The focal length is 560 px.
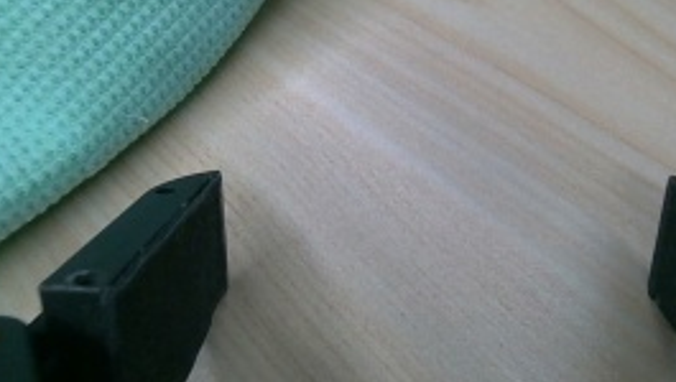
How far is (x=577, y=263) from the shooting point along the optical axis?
0.10 m

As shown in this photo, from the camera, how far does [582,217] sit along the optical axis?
10.7 cm

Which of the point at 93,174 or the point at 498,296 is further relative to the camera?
the point at 93,174

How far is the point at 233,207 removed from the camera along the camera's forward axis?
11.5 cm

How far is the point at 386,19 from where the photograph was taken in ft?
0.44

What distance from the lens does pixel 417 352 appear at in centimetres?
9.9

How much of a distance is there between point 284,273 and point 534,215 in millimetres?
50

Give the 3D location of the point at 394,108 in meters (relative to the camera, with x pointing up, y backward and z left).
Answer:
(0.018, -0.122, -0.013)

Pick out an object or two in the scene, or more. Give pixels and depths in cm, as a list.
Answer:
- green cloth (36, 24): 11.9 cm

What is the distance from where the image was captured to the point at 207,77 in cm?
13.1

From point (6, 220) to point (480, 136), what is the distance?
0.318ft

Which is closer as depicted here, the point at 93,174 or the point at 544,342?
the point at 544,342

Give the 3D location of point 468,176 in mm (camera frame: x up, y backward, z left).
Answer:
(3, -113, -27)

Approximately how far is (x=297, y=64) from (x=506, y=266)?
6.6 centimetres

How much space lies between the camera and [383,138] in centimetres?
11.9

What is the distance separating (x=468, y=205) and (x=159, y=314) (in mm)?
64

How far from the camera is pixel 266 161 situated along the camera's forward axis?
0.12 m
